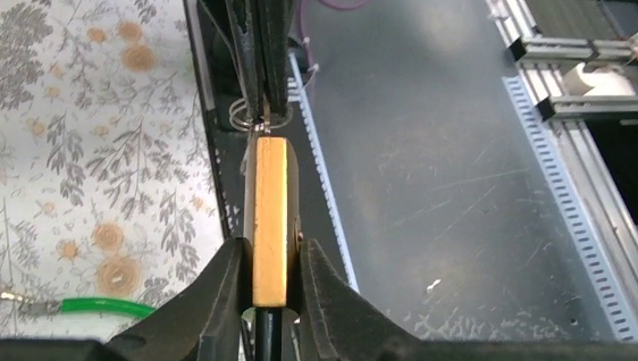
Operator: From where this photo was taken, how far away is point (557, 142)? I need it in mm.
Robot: Roughly 757mm
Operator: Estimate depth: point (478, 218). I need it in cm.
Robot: Roughly 64.0cm
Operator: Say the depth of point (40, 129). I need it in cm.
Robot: Roughly 48.4cm
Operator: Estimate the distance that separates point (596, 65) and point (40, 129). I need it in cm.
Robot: Roughly 85.1cm
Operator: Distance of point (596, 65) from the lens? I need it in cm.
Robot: Roughly 85.5cm
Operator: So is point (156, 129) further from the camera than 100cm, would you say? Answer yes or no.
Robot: No
